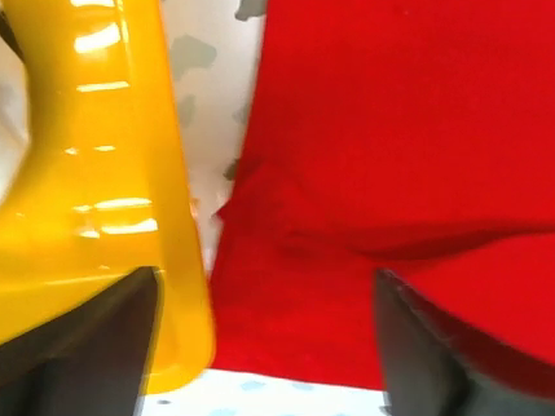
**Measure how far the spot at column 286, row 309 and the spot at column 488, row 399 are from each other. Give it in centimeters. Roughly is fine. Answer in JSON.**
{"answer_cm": 18}

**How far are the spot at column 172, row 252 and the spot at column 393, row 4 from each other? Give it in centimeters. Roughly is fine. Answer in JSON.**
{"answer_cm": 12}

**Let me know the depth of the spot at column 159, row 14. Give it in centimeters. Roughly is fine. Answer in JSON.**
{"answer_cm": 13}

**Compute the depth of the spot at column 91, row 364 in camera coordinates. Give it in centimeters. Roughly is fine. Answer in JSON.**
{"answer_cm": 10}

